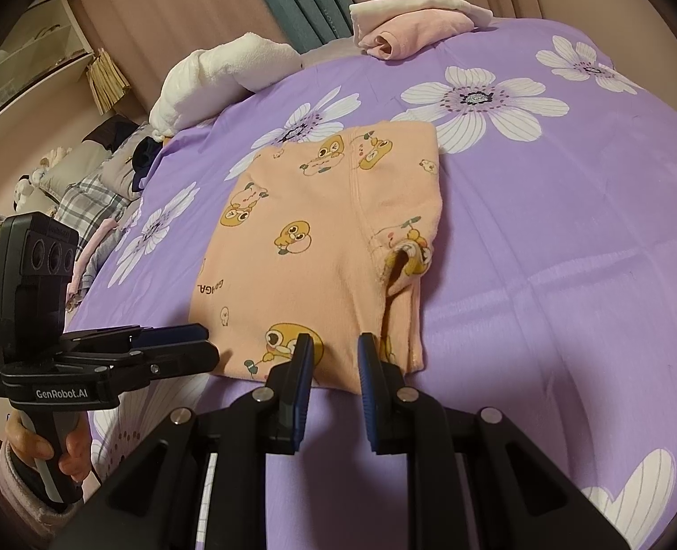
(1) How far from the camera would you say point 254,357 is? Tell me briefly.
Solution: The camera is separated from point 254,357 by 5.6 inches.
(2) How far into the scene is point 258,478, counting from the camera? Tell me briefly.
Solution: Seen from the camera, point 258,478 lies at a depth of 1.9 inches.
(3) Tell me how far into the scene point 158,157 sits, measured from the camera. Tell me briefly.
Solution: Relative to the camera, point 158,157 sits at a depth of 24.1 inches.
(4) How far do you reckon point 254,357 is from point 258,478? Tell me briefly.
Solution: The real-world distance between point 254,357 and point 258,478 is approximately 3.8 inches.
(5) At what distance from the camera does point 377,216 appear? Tell me briefly.
Solution: The distance from the camera to point 377,216 is 5.8 inches.
(6) Which is further into the scene, point 112,311 or point 386,387? Tell me briefly.
Solution: Given point 112,311 and point 386,387, the farther one from the lens is point 112,311.
